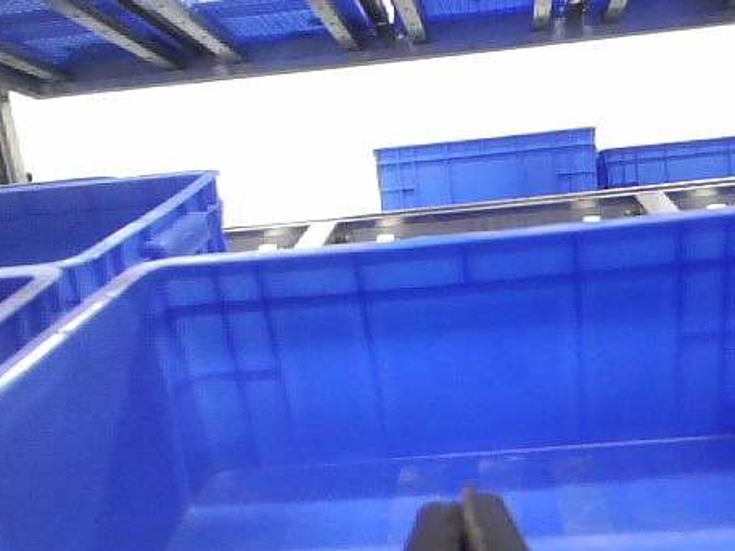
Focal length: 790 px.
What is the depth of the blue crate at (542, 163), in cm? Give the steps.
Real size: about 41.4 cm
Edge pixels: (379, 180), (595, 158)
Apparent size = sqrt((595 - 379)^2 + (180 - 158)^2) = 217 px
Depth = focal length * real size / apparent size = 790 * 41.4 / 217 = 150.7 cm
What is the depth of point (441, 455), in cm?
56.0
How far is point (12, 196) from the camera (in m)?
0.827
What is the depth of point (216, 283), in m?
0.516
